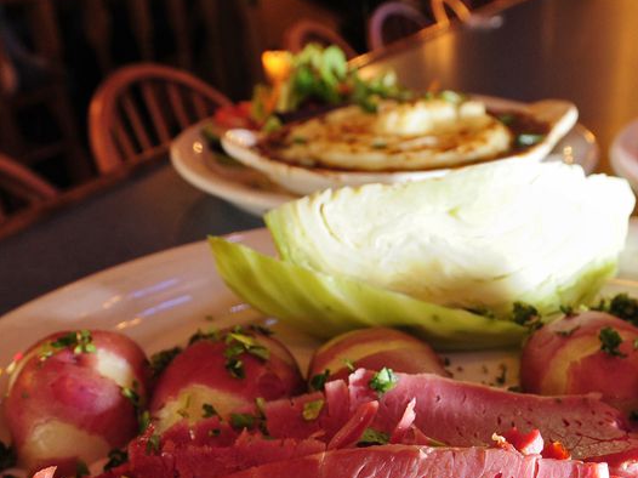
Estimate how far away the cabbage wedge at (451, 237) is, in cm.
33.3
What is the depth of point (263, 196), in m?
0.49
